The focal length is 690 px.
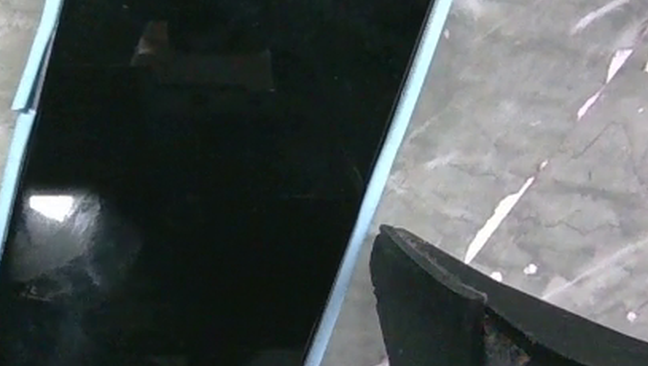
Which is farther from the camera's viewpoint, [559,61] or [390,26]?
[559,61]

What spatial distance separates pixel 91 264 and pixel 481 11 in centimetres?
9.9

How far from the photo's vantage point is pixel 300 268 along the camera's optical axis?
151 mm

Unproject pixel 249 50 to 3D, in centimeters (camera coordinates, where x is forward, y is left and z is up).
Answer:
(13.6, 1.5, 2.6)

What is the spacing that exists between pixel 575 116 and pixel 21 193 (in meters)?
0.122

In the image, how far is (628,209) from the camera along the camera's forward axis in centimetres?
17.4

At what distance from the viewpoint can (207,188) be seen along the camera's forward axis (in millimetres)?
142

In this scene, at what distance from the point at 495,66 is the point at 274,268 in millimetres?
65

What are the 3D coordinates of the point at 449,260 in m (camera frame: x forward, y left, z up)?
(0.128, -0.021, -0.013)

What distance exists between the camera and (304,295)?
0.153 m

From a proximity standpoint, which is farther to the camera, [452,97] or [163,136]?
[452,97]

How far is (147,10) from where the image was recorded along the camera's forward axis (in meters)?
0.129

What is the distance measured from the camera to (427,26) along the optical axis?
5.76 inches

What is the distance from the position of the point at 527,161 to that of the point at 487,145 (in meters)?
0.010

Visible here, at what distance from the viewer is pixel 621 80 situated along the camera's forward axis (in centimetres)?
16.5

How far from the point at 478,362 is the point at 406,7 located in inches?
2.82

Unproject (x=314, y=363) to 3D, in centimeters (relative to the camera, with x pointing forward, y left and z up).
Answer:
(15.7, 0.3, -4.0)

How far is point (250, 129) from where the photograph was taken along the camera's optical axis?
0.140 meters

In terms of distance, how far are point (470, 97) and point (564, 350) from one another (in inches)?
3.31

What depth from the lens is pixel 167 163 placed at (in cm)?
13.9

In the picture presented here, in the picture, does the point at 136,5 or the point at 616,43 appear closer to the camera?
the point at 136,5
